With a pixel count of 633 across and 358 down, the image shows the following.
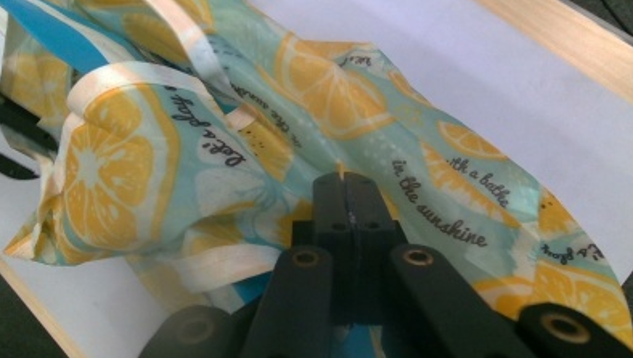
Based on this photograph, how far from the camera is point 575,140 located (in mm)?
322

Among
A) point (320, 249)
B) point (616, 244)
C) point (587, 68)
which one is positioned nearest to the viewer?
point (320, 249)

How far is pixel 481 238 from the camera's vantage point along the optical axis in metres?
0.121

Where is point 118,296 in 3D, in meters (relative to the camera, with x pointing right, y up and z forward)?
(-0.183, -0.108, 0.316)

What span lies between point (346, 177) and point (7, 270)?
38.6 cm

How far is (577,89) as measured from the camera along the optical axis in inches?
13.07

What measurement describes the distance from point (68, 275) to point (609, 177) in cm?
50.5

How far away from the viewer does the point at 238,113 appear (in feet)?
0.448

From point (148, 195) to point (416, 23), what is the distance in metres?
0.340

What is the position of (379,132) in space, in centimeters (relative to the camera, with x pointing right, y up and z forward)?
(2.4, 1.7, 13.1)

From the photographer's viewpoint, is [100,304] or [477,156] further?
[100,304]

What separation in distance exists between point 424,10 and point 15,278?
482 millimetres

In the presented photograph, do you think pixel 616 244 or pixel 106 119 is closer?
pixel 106 119

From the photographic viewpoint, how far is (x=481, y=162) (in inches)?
5.44

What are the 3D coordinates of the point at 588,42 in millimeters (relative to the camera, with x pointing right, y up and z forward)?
(272, 136, 352)

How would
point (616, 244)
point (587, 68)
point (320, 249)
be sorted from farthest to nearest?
point (587, 68) > point (616, 244) > point (320, 249)

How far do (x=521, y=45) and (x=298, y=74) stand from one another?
11.99 inches

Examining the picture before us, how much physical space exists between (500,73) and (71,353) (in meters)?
0.480

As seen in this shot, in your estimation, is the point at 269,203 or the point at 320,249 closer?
the point at 320,249

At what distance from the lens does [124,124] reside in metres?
0.092

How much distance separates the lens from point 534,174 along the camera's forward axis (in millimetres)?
318

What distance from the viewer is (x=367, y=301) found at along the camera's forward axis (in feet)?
0.273

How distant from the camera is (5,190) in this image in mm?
343
